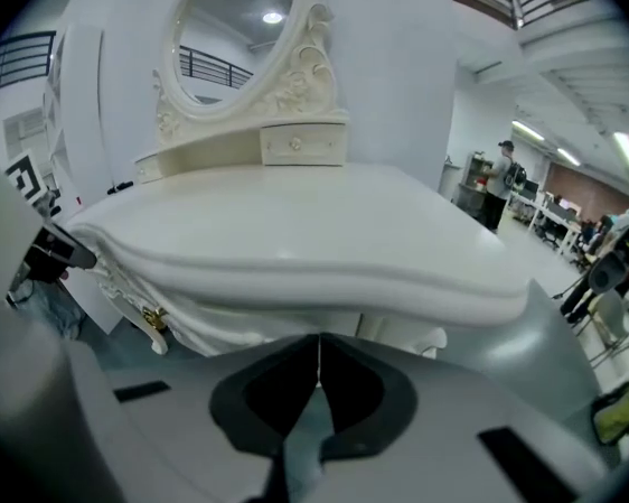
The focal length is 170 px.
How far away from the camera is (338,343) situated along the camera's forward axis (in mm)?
86

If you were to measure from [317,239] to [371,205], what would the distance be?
6.0cm

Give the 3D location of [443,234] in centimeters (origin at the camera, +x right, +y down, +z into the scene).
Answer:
(8.7, -1.1, 9.7)

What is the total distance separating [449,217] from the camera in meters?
0.113

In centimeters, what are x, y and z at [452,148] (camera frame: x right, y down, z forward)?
(228.7, -171.9, 204.2)

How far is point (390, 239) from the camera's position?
9.3cm

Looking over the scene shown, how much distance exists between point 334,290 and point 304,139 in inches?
11.96

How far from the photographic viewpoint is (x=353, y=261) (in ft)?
0.209

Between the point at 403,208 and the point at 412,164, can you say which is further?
the point at 412,164

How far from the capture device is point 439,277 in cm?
5.5

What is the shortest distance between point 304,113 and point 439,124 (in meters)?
0.346

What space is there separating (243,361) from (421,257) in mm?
101

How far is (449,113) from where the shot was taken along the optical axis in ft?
0.940

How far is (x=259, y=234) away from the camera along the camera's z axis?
0.099m

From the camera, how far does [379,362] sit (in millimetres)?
64

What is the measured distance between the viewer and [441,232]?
98 mm

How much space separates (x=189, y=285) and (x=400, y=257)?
0.104 meters

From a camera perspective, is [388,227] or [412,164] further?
[412,164]

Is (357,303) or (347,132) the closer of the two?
(357,303)

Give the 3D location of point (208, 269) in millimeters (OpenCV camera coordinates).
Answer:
(-44, 8, 64)

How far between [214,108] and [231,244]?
530 mm

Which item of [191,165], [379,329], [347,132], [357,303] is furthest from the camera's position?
[191,165]

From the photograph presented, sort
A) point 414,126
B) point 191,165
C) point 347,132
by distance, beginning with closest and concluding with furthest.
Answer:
point 347,132 < point 414,126 < point 191,165
